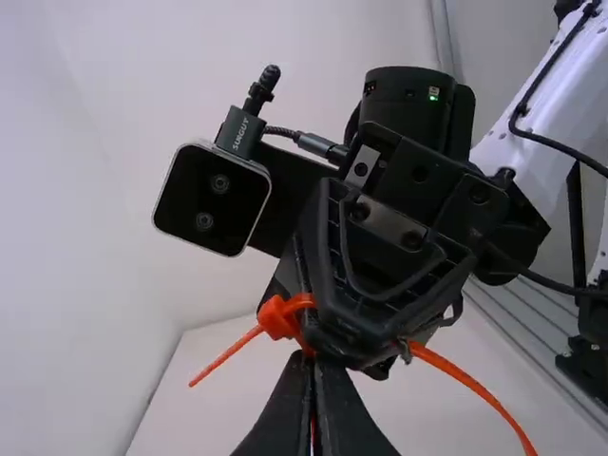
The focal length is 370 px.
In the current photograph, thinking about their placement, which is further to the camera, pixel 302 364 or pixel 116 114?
pixel 116 114

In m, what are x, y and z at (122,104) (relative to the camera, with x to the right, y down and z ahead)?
(-0.412, -0.275, 0.798)

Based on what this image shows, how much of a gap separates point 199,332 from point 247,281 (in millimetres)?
184

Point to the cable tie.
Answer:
[282,316]

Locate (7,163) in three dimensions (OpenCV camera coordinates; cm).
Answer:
(-47.3, -10.5, 56.9)

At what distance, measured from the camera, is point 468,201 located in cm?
13.9

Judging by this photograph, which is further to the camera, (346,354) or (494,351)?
(494,351)

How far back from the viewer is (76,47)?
0.755 metres

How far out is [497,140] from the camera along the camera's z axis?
0.914 ft

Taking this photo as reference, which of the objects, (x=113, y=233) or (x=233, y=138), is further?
(x=113, y=233)

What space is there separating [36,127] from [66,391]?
0.458 meters

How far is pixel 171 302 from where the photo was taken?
0.957 meters

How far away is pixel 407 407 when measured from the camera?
55.5 cm

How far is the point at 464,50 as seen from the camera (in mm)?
785

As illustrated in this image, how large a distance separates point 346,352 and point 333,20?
853mm

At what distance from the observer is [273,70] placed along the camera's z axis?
0.516 feet

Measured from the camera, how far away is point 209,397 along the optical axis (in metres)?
0.698

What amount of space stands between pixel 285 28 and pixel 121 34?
339mm
